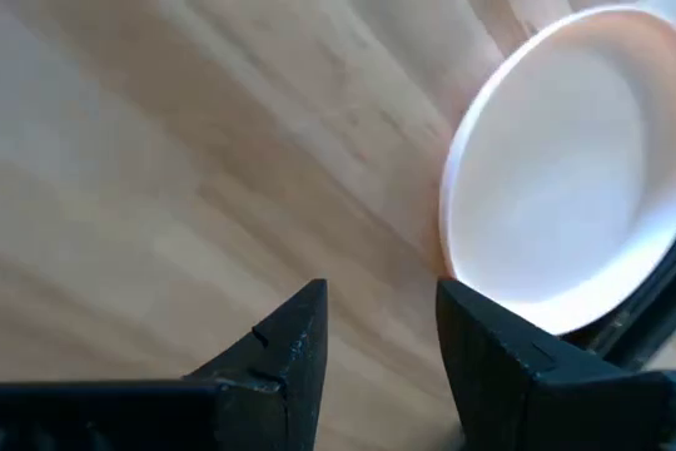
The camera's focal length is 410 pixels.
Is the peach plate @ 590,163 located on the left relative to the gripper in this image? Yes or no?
No.
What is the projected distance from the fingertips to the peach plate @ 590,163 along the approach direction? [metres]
Still 0.154 metres.
